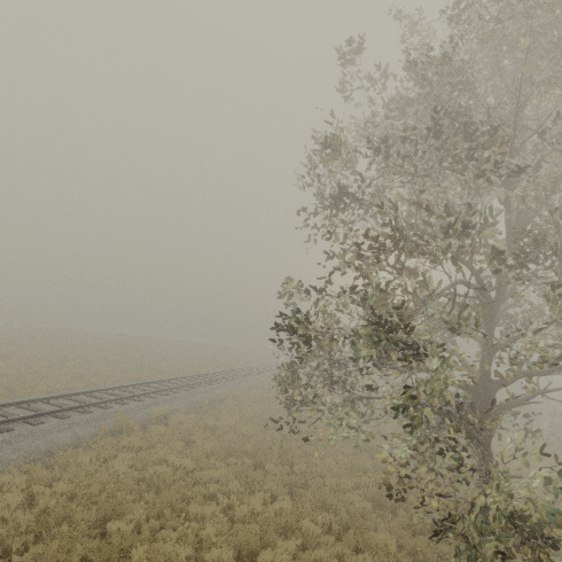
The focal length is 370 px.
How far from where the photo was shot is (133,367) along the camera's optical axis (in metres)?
27.8

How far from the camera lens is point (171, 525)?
902 cm

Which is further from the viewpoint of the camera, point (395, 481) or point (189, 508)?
point (395, 481)

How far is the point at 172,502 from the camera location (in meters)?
9.46

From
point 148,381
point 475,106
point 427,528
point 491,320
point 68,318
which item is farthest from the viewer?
point 68,318

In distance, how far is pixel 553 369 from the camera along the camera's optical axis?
34.7 feet

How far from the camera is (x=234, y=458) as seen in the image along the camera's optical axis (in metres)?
13.4

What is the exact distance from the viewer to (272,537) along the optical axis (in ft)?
29.3

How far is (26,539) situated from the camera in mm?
7726

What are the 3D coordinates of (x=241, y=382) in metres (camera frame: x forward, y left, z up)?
(28.97, 2.90, -7.87)

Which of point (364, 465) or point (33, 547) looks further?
point (364, 465)

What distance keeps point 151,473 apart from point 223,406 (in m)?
10.7

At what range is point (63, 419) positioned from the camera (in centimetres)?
1380

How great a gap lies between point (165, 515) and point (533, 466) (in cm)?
1908

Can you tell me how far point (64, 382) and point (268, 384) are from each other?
47.9 ft

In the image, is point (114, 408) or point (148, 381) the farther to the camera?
point (148, 381)

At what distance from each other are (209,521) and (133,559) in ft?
8.45

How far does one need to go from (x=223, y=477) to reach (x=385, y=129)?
459 inches

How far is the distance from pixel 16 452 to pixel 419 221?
42.9ft

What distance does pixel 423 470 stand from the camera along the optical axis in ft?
25.2

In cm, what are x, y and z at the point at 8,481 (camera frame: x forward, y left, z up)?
(928, 636, -472)

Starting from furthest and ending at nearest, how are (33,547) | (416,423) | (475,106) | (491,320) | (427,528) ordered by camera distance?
(491,320)
(427,528)
(475,106)
(33,547)
(416,423)

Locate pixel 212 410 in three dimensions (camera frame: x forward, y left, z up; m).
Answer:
(20.17, 3.54, -6.92)
